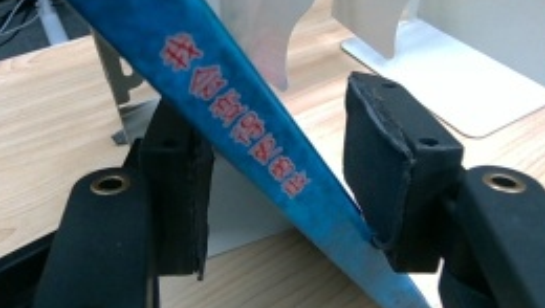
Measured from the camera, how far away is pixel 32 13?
1.650m

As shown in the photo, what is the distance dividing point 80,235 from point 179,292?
0.156 m

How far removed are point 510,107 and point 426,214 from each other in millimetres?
259

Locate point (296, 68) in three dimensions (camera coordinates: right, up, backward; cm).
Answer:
(1.8, 6.6, -34.7)

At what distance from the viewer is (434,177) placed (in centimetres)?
8.2

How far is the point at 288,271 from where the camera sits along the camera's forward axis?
22.0 cm

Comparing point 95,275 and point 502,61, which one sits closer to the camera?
point 95,275

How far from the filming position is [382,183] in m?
0.090

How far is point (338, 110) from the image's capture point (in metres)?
0.308

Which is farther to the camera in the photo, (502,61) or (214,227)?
(502,61)

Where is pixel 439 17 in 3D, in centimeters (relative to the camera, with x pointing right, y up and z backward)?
(13.8, 11.3, -37.6)

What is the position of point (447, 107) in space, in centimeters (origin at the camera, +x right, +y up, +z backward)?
(11.6, 3.1, -30.7)

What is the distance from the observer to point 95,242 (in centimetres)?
6.3

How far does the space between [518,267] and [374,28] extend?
0.292 metres

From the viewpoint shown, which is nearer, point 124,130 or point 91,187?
point 91,187

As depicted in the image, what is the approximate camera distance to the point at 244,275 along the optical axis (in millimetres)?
217

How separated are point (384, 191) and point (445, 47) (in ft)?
1.017

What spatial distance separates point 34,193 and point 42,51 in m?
0.164

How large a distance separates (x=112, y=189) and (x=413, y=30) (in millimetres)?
356

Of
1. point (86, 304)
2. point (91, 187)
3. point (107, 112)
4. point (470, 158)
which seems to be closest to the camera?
point (86, 304)

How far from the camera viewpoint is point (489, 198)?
0.072 meters

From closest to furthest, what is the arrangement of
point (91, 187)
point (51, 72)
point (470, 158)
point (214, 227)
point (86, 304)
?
point (86, 304)
point (91, 187)
point (214, 227)
point (470, 158)
point (51, 72)

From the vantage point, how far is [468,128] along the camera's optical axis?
29.2 cm
